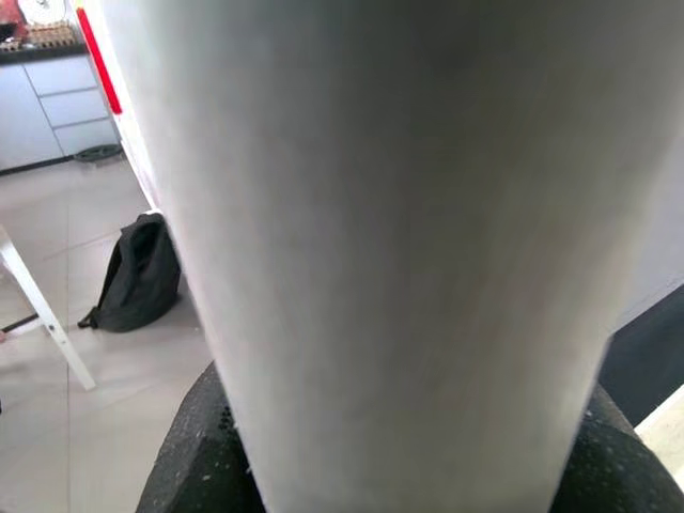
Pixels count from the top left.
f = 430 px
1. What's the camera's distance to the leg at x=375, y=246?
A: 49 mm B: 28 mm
A
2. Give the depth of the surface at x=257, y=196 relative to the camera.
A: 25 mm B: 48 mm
B
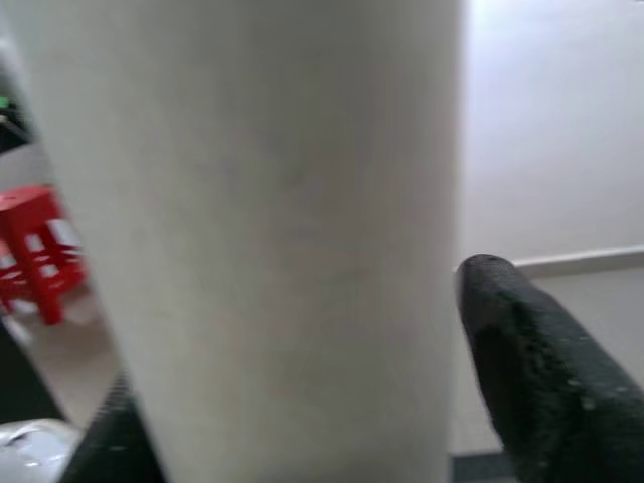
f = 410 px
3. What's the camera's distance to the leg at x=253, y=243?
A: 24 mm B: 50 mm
B
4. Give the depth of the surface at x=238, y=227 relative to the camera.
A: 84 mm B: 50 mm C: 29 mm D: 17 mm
B
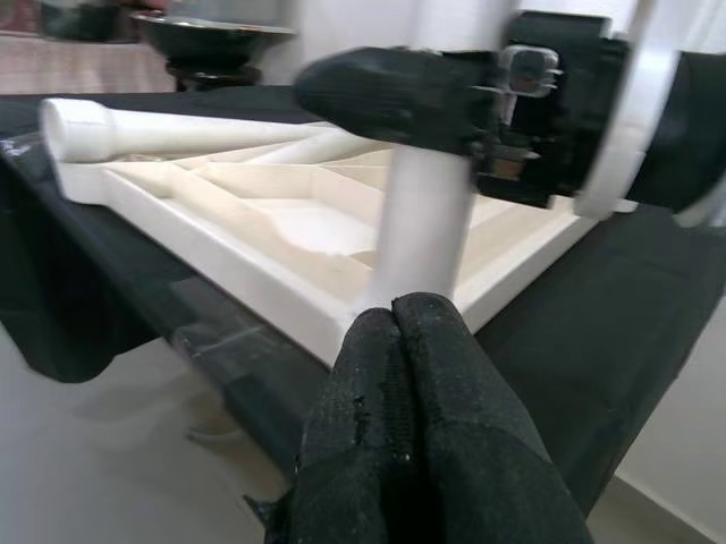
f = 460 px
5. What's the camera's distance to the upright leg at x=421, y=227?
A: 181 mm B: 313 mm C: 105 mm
A
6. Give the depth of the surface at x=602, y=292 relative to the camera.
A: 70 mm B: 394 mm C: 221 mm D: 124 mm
B
